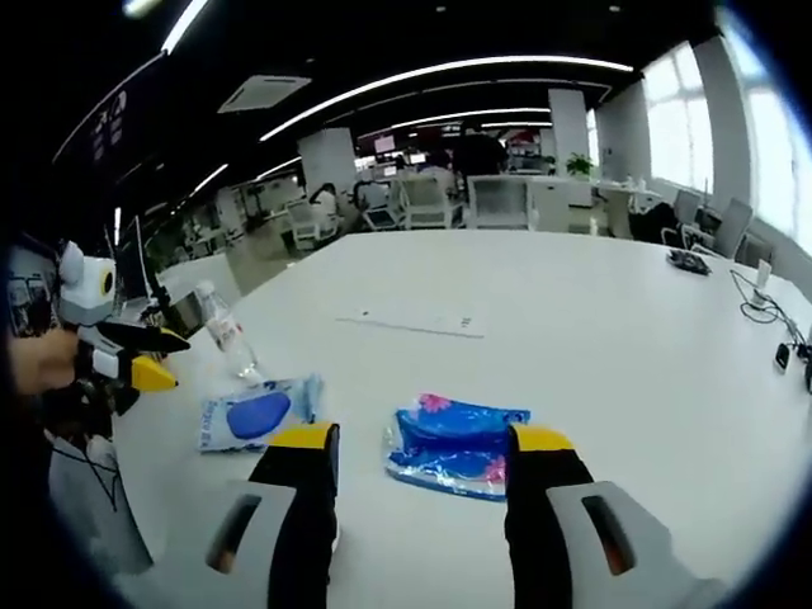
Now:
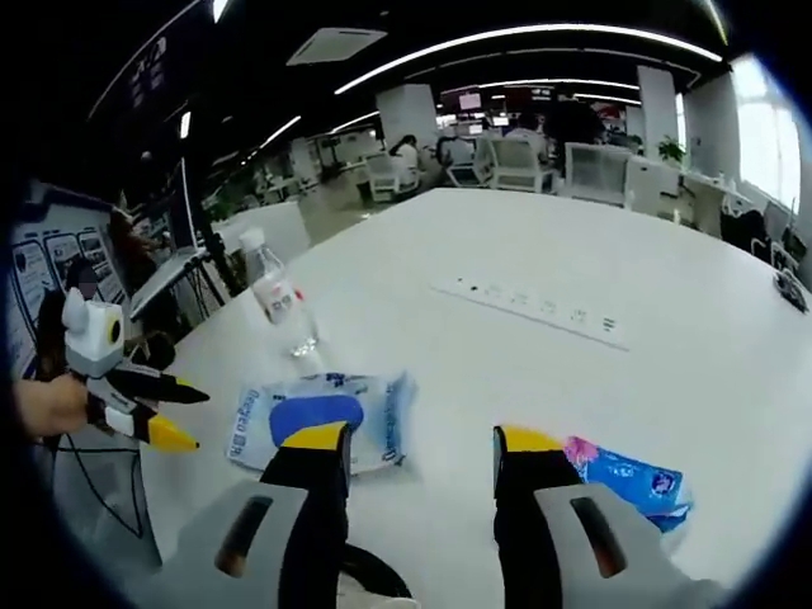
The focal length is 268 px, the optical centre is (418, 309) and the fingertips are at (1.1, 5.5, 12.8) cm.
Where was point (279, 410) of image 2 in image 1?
[233, 412]
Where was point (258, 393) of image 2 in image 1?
[216, 403]
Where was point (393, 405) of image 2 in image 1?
[308, 393]
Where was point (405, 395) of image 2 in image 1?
[314, 386]
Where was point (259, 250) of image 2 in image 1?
[210, 297]
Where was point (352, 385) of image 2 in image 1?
[281, 385]
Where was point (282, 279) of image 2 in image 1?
[228, 316]
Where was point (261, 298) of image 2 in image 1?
[214, 331]
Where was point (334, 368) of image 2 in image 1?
[269, 378]
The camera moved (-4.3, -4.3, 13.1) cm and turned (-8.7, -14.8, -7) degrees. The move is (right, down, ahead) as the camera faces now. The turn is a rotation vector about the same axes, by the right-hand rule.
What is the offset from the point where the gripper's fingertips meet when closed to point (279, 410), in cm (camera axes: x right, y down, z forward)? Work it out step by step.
In image 1: (233, 412)
Lens distortion: too large to triangulate
Estimated depth ≈ 25.3 cm
Right of the camera ≈ -15.3 cm
Down from the camera ≈ 11.2 cm
From the fingertips = (right, down, depth) − fingertips = (-15.3, 11.2, 25.3) − (1.1, 5.5, 12.8) = (-16.4, 5.7, 12.5) cm
Would closing now pinch that exact spot? no
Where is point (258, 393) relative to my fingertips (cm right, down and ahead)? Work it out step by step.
In image 1: (216, 403)
Lens distortion: too large to triangulate
Estimated depth ≈ 27.0 cm
Right of the camera ≈ -19.3 cm
Down from the camera ≈ 10.2 cm
From the fingertips = (right, down, depth) − fingertips = (-19.3, 10.2, 27.0) − (1.1, 5.5, 12.8) = (-20.4, 4.7, 14.2) cm
Would closing now pinch that exact spot? no
